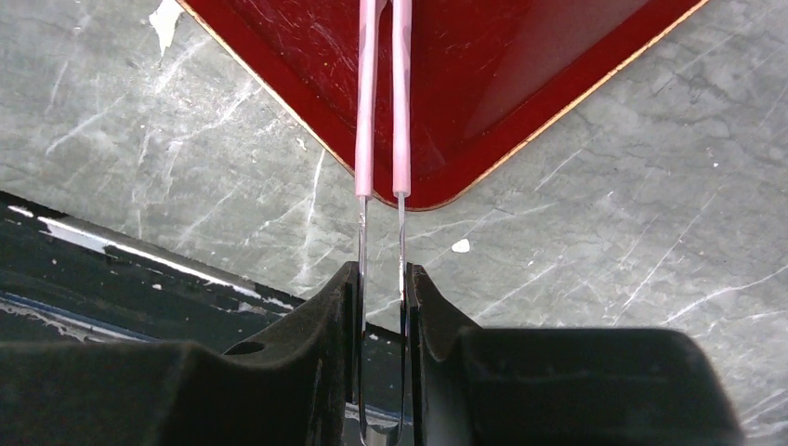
Distance from the fingertips to the tweezers: 0.073 meters.
Along where the gripper points, the separation between its tips and the red tray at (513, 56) is 0.093 meters.
The lateral shift required before the jaws line up with the red tray is 0.056 meters to the right.
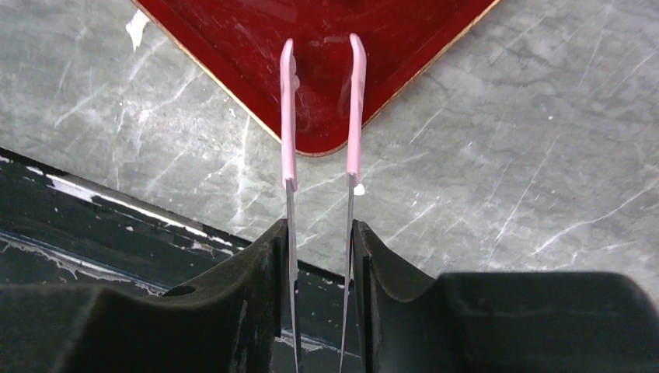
Distance from the fingertips to the red tray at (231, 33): 0.140 meters.
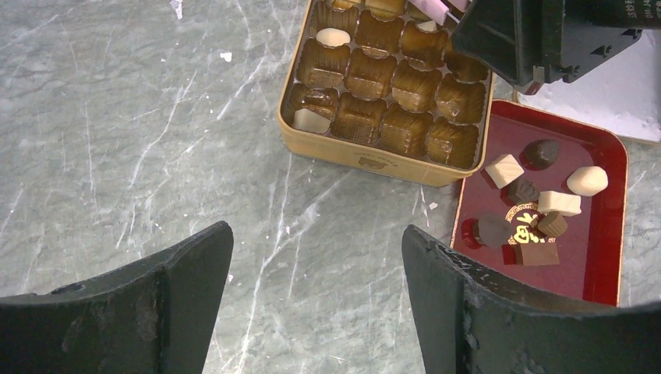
Distance from the fingertips to the red tray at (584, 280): 0.328 meters.
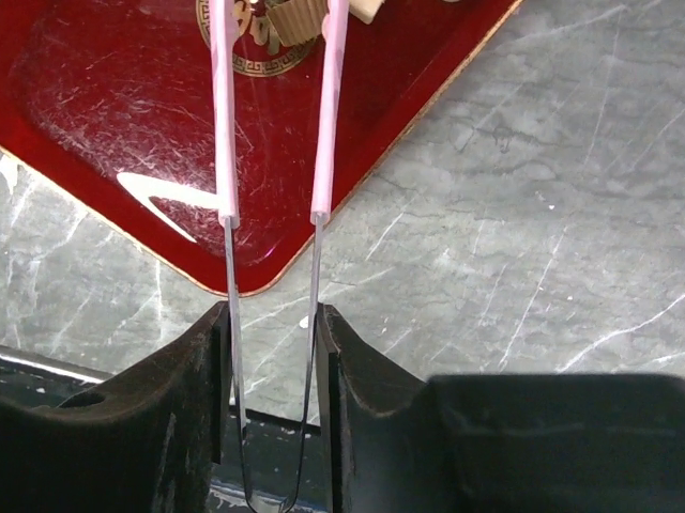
Distance from the fingertips to the red tray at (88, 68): 0.152 meters.
